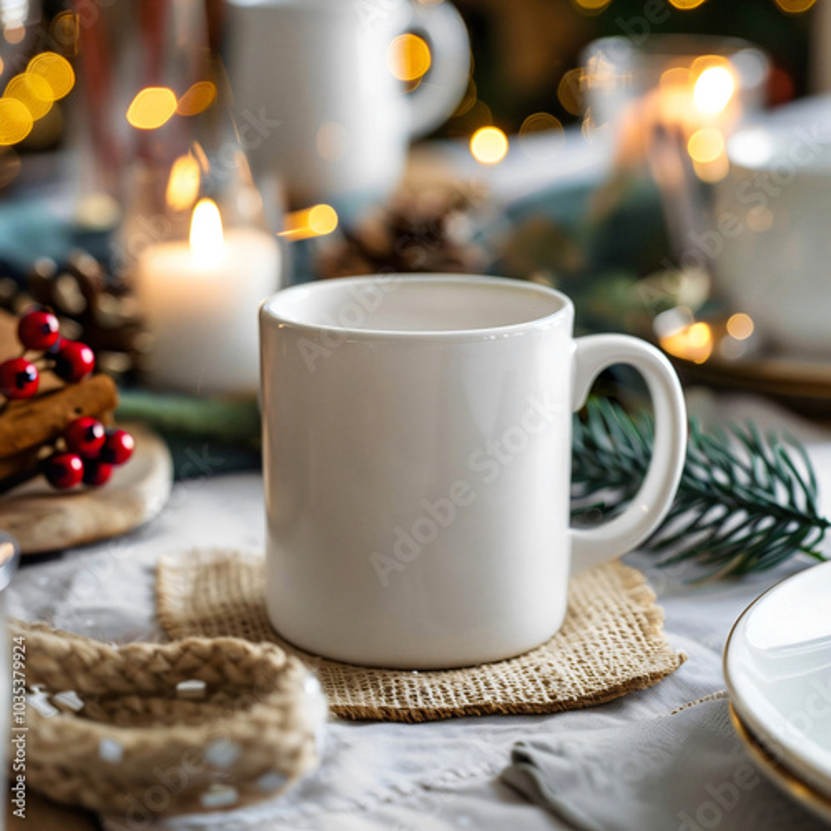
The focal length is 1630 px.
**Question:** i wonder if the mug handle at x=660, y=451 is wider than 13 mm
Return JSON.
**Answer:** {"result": true}

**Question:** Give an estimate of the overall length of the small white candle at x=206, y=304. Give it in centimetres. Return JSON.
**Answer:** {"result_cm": 7}

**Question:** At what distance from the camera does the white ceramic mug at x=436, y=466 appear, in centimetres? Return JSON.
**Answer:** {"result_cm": 41}

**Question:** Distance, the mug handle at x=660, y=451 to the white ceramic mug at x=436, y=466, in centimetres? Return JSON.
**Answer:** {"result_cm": 7}

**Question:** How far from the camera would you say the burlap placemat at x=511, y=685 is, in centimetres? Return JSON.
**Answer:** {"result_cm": 41}

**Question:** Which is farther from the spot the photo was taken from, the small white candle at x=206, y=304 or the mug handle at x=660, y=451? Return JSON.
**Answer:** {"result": "small white candle"}

